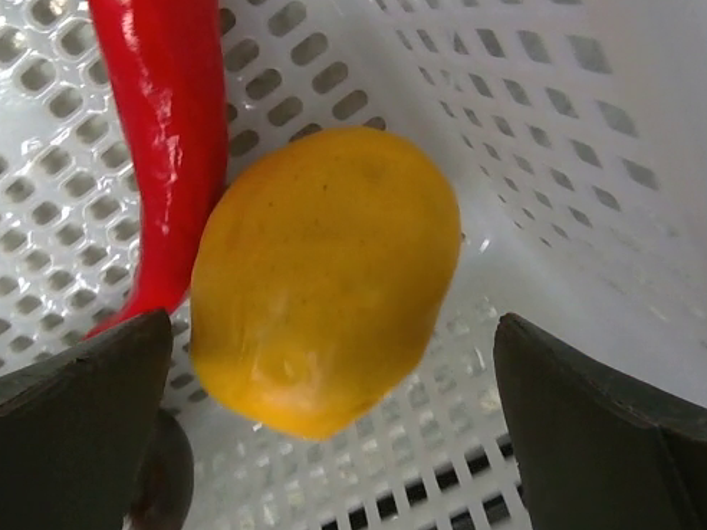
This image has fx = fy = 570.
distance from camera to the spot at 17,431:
81 millimetres
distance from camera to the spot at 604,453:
83 millimetres
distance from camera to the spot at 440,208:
128 millimetres
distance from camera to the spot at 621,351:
145 millimetres
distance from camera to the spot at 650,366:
139 millimetres
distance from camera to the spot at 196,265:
140 millimetres
